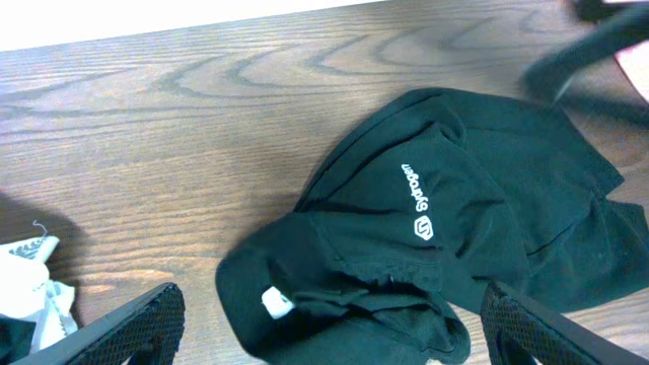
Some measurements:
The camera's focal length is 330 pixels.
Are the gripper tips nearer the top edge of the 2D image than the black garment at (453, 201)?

no

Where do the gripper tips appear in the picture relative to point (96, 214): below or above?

below

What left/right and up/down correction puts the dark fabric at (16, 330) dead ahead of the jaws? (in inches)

9.8 inches to the left, 5.9 inches down

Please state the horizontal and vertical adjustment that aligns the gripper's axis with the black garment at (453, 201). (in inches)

5.5 inches to the right, 4.1 inches down

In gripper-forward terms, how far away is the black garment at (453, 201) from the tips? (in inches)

9.6 inches

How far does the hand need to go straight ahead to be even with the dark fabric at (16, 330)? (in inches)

4.4 inches

